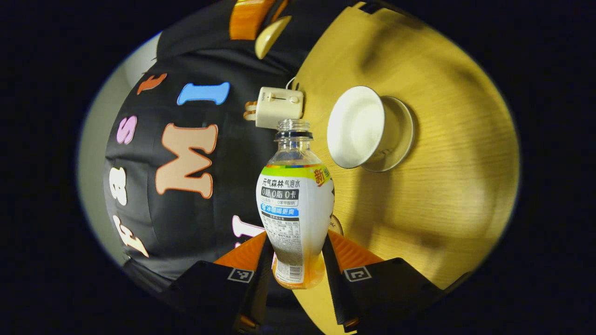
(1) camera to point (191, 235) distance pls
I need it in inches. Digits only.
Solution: 19.3
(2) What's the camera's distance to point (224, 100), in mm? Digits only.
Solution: 576
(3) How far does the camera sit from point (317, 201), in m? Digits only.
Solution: 0.082
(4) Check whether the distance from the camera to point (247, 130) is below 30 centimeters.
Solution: no
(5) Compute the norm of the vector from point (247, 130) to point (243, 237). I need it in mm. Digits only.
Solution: 546
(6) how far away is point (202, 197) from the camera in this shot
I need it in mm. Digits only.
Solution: 545
